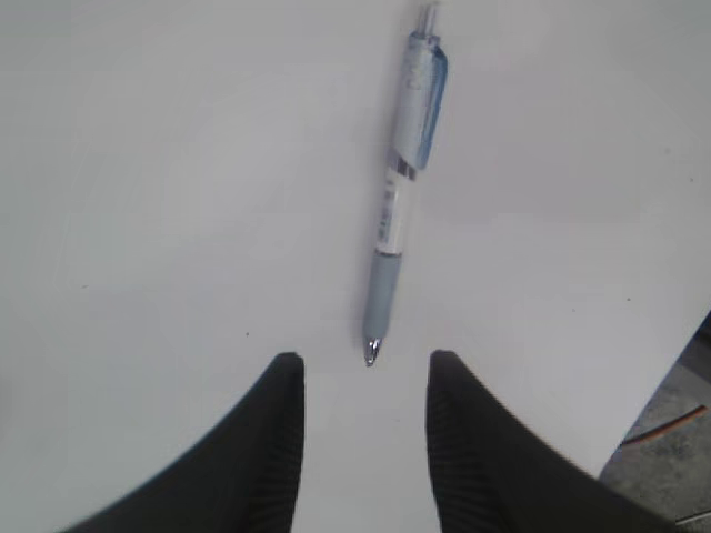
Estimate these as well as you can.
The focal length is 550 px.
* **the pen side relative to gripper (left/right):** right
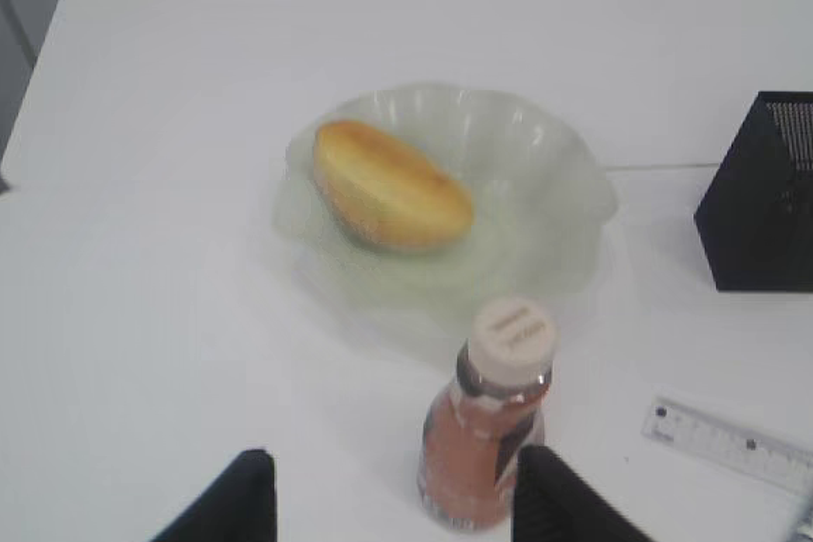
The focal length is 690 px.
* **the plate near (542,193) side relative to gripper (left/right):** right
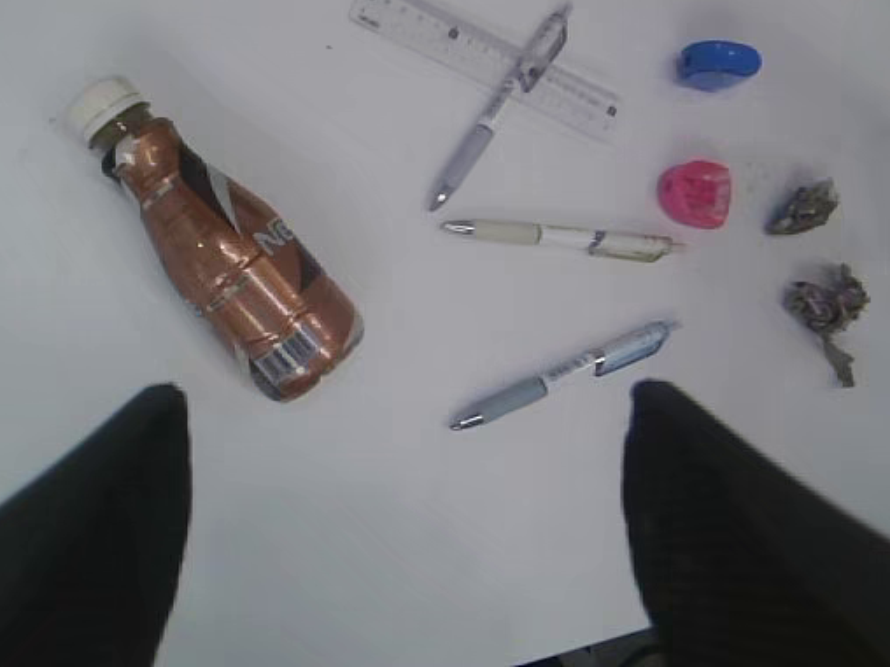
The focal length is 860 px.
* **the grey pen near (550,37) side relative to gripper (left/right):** right
